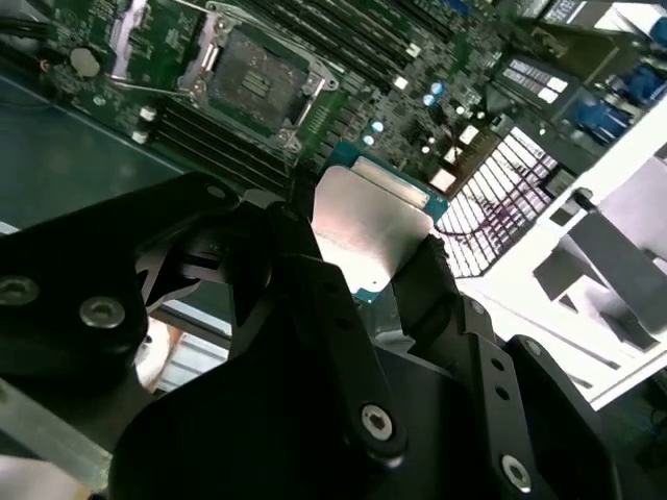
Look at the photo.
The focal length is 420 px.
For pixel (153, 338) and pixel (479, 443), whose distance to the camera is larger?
I think pixel (153, 338).

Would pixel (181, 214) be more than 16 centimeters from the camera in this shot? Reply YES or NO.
NO

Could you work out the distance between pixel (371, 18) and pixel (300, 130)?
Estimated: 9.3 centimeters.

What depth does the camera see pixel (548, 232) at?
That's 18.9 centimeters.

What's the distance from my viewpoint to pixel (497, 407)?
The depth is 7.7 centimeters.

